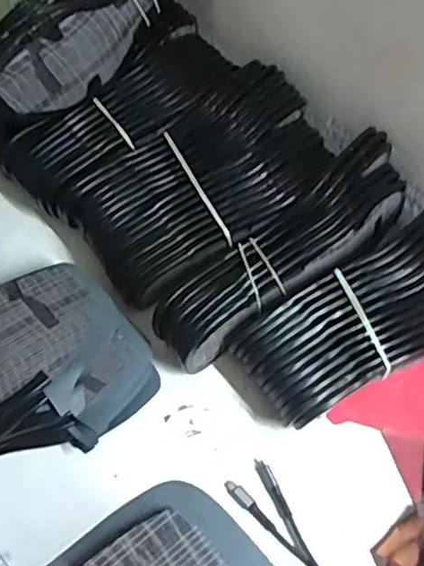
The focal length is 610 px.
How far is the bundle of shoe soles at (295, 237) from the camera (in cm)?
54.0
